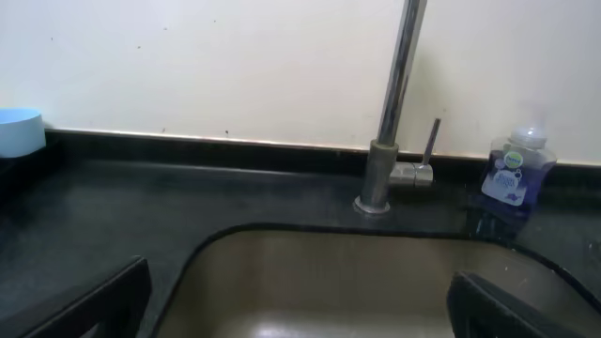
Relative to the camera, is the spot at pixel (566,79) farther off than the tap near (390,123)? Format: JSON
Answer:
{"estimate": true}
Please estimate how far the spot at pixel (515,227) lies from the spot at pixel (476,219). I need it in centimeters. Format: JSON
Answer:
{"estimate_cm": 4.9}
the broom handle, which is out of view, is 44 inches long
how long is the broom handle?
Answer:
44 inches
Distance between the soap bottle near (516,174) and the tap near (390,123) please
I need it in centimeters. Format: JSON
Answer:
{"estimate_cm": 21.0}
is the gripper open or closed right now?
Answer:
it's open
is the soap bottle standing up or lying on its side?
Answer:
standing upright
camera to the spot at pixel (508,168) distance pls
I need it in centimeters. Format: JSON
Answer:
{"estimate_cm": 43.2}
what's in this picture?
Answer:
a sink set in a dark countertop with a metal tap behind it, a purple soap bottle on the right, part of a light blue container on the left, and two dark gripper fingers at the bottom.
